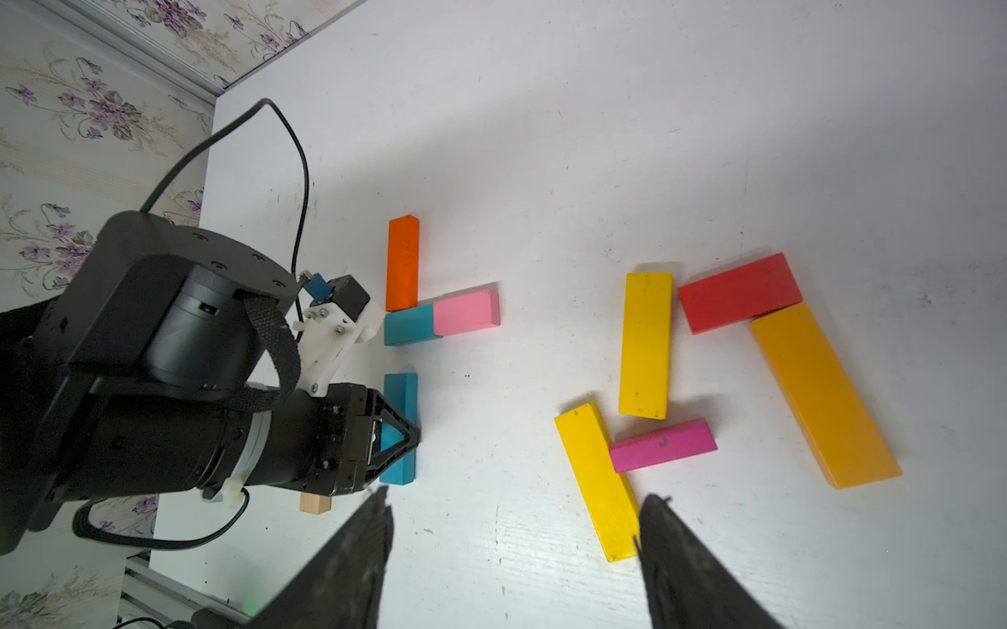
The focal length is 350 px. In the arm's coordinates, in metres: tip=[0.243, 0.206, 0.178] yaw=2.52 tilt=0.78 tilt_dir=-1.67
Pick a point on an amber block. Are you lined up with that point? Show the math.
Amber block: pixel (822, 394)
Going straight down, the gripper lands at: (618, 439)
Error right in the image ≈ 0.109 m
Error up in the image ≈ 0.029 m
Image right, in the arm's axes = (cos(yaw), sin(yaw)) = (cos(2.52), sin(2.52)) = (-0.813, 0.582)
Image up, in the arm's axes = (-sin(yaw), cos(yaw)) = (-0.582, -0.813)
Move = error right * image right + error up * image up = 0.109 * (-0.813, 0.582) + 0.029 * (-0.582, -0.813) = (-0.105, 0.040) m
New position = tip + move = (0.243, 0.206) + (-0.105, 0.040) = (0.138, 0.246) m
Length of the move = sqrt((-0.105)^2 + 0.040^2) = 0.112 m
Lined up (within 0.02 m)? 0.112 >= 0.02, so no
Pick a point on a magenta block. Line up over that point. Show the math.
Magenta block: pixel (662, 443)
Going straight down, the gripper lands at: (618, 439)
Error right in the image ≈ 0.027 m
Error up in the image ≈ 0.001 m
Image right, in the arm's axes = (cos(yaw), sin(yaw)) = (cos(2.52), sin(2.52)) = (-0.813, 0.582)
Image up, in the arm's axes = (-sin(yaw), cos(yaw)) = (-0.582, -0.813)
Move = error right * image right + error up * image up = 0.027 * (-0.813, 0.582) + 0.001 * (-0.582, -0.813) = (-0.023, 0.015) m
New position = tip + move = (0.243, 0.206) + (-0.023, 0.015) = (0.220, 0.221) m
Length of the move = sqrt((-0.023)^2 + 0.015^2) = 0.027 m
Lined up before moving (within 0.02 m)? 0.027 >= 0.02, so no
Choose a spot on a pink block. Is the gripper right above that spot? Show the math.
Pink block: pixel (467, 312)
Going straight down, the gripper lands at: (618, 439)
Error right in the image ≈ -0.117 m
Error up in the image ≈ 0.088 m
Image right, in the arm's axes = (cos(yaw), sin(yaw)) = (cos(2.52), sin(2.52)) = (-0.813, 0.582)
Image up, in the arm's axes = (-sin(yaw), cos(yaw)) = (-0.582, -0.813)
Move = error right * image right + error up * image up = -0.117 * (-0.813, 0.582) + 0.088 * (-0.582, -0.813) = (0.044, -0.140) m
New position = tip + move = (0.243, 0.206) + (0.044, -0.140) = (0.287, 0.066) m
Length of the move = sqrt(0.044^2 + (-0.140)^2) = 0.147 m
Lined up (within 0.02 m)? 0.147 >= 0.02, so no
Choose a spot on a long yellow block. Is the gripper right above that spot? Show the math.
Long yellow block: pixel (597, 478)
Going straight down, the gripper lands at: (618, 439)
Error right in the image ≈ -0.015 m
Error up in the image ≈ -0.024 m
Image right, in the arm's axes = (cos(yaw), sin(yaw)) = (cos(2.52), sin(2.52)) = (-0.813, 0.582)
Image up, in the arm's axes = (-sin(yaw), cos(yaw)) = (-0.582, -0.813)
Move = error right * image right + error up * image up = -0.015 * (-0.813, 0.582) + (-0.024) * (-0.582, -0.813) = (0.026, 0.011) m
New position = tip + move = (0.243, 0.206) + (0.026, 0.011) = (0.269, 0.217) m
Length of the move = sqrt(0.026^2 + 0.011^2) = 0.028 m
Lined up (within 0.02 m)? 0.028 >= 0.02, so no
